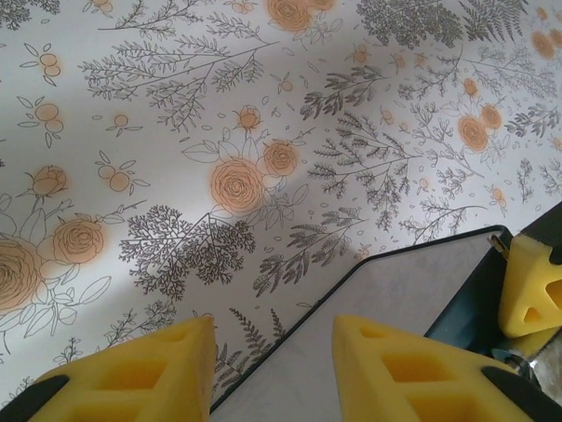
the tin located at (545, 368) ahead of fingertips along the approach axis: 18 millimetres
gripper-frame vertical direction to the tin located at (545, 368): down
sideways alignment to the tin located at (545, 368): 96 millimetres right
